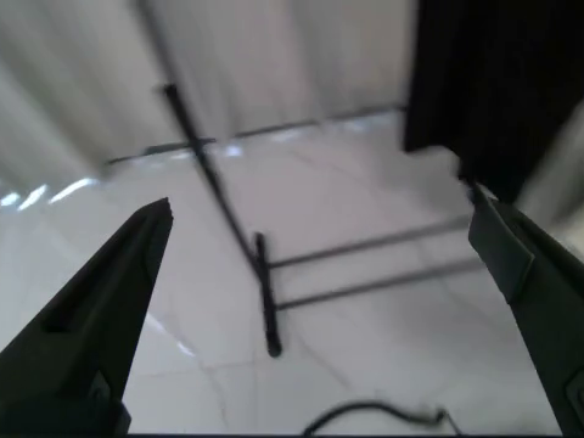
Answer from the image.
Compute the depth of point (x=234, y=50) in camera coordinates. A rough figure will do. Approx. 53 inches.
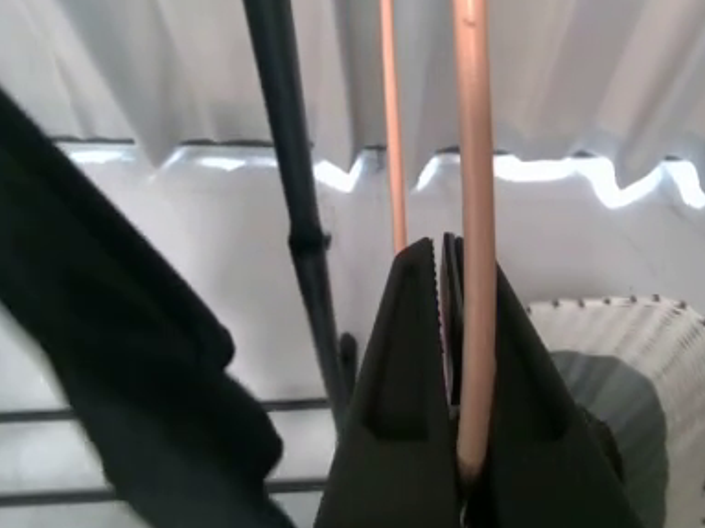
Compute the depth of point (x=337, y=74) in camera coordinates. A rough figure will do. Approx. 44 inches.
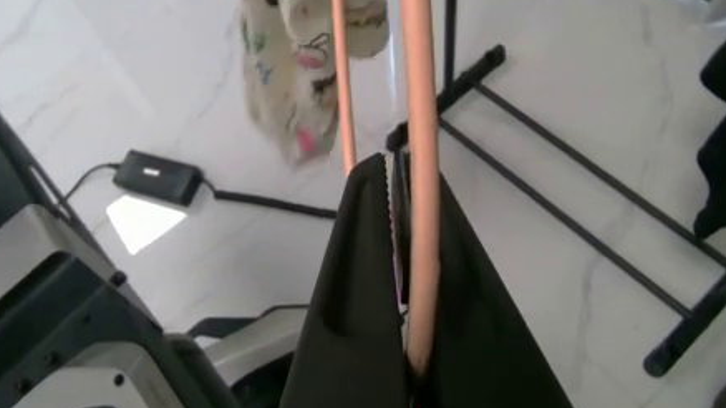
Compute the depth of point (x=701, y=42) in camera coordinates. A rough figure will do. Approx. 53 inches.
